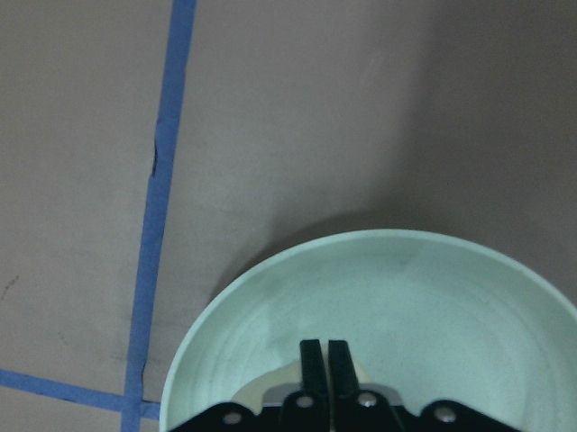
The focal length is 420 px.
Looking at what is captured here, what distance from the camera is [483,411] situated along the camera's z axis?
199 millimetres

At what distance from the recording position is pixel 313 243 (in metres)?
0.163

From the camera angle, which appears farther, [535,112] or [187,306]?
[187,306]

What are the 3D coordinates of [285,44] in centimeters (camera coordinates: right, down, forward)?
(-0.3, -7.2, 17.5)

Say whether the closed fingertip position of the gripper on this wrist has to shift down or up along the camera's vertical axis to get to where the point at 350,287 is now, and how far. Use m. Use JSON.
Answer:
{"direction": "up", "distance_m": 0.025}

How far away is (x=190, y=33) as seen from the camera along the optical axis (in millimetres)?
177

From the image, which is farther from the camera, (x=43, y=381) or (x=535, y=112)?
(x=43, y=381)

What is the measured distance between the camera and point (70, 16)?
0.179 metres

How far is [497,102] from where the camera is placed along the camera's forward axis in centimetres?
17.3

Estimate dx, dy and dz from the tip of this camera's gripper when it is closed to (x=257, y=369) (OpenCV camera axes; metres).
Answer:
(-0.029, 0.016, 0.041)

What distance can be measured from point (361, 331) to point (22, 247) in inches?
6.67

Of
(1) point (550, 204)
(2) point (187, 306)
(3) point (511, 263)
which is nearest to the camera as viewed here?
(3) point (511, 263)

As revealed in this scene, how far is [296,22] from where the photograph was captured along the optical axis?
6.81 inches

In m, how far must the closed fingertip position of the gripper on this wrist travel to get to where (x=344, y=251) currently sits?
0.046

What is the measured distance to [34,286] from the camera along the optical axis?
0.207 meters

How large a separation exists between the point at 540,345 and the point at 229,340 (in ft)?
0.455

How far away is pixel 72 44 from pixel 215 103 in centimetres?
6.8

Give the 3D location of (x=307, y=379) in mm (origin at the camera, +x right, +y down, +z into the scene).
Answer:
(5, 51, 128)

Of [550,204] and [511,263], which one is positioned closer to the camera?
[511,263]

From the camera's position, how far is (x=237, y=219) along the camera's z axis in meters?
0.191

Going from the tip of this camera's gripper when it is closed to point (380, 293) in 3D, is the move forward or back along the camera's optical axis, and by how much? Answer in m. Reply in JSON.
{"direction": "forward", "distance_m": 0.030}

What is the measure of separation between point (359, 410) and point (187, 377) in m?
0.105

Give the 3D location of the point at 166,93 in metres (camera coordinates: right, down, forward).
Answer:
(-0.055, -0.054, 0.183)

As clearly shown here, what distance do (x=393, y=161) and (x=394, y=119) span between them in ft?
0.059

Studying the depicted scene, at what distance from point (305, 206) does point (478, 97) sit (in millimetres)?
86

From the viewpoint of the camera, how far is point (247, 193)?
0.619ft

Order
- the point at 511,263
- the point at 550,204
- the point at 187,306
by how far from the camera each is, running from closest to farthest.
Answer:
the point at 511,263 < the point at 550,204 < the point at 187,306
